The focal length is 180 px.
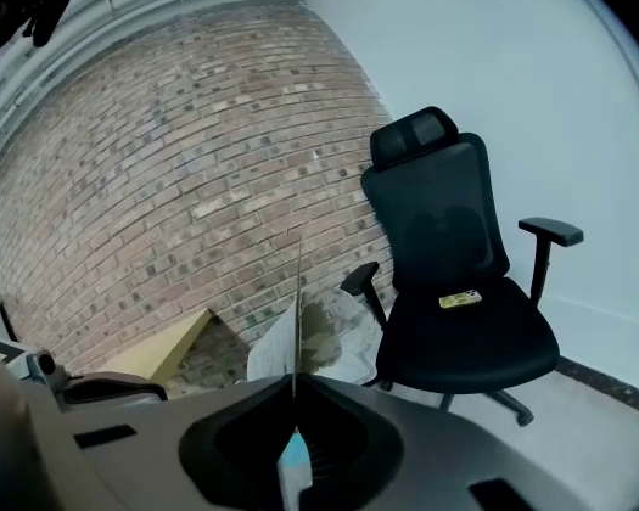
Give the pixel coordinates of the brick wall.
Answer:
[191,174]

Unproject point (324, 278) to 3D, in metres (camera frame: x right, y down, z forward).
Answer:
(0.021, 0.096, 0.782)

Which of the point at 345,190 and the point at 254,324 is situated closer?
the point at 254,324

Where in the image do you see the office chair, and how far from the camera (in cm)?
(458, 318), 51.1 cm

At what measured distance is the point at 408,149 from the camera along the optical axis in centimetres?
70.2

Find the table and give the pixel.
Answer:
[158,351]

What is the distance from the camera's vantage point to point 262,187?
2.263ft

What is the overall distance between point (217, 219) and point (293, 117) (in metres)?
0.552

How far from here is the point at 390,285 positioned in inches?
35.40

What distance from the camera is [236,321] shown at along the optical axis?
0.660 m

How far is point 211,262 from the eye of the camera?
62.9 centimetres

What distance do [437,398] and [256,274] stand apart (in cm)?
96.4

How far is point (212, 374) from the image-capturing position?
0.618 m

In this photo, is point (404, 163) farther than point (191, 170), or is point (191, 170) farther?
point (404, 163)

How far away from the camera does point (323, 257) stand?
2.550 feet

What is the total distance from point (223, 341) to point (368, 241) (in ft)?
2.539

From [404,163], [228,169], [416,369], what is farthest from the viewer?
[404,163]

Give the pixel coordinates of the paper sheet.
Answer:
(270, 353)

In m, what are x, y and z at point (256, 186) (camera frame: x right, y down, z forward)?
(-0.240, -0.274, 0.682)

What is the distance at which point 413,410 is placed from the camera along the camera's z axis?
0.057 m

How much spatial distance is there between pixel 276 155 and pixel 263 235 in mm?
337
